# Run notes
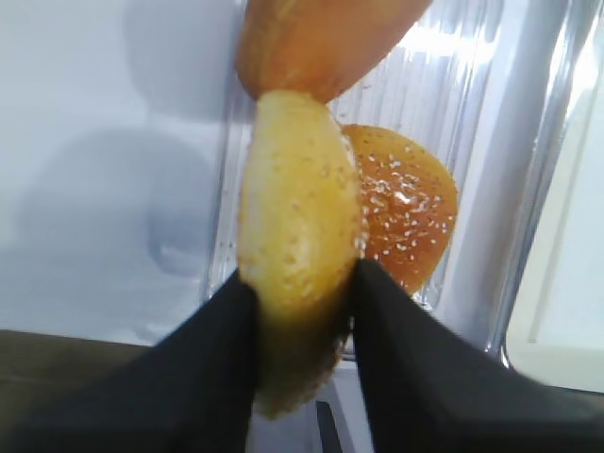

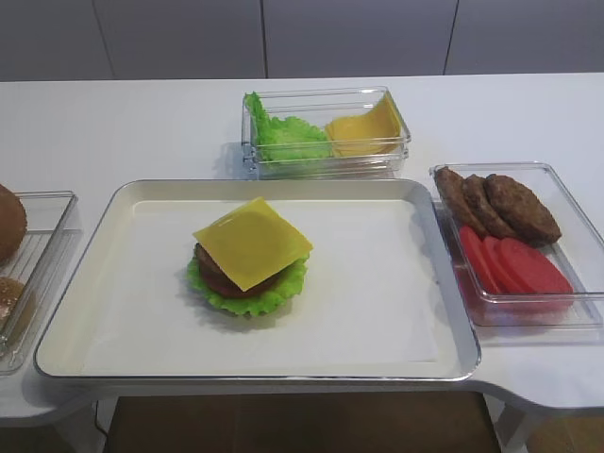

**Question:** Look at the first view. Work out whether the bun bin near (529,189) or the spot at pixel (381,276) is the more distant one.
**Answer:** The bun bin near (529,189).

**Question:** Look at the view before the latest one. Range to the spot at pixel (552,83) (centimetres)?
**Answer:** 22.8 cm.

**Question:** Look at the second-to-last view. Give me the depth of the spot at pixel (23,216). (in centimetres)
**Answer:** 22.5 cm.

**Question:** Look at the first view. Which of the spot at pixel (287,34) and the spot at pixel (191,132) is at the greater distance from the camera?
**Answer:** The spot at pixel (191,132).

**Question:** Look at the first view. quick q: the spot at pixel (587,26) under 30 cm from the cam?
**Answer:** Yes.

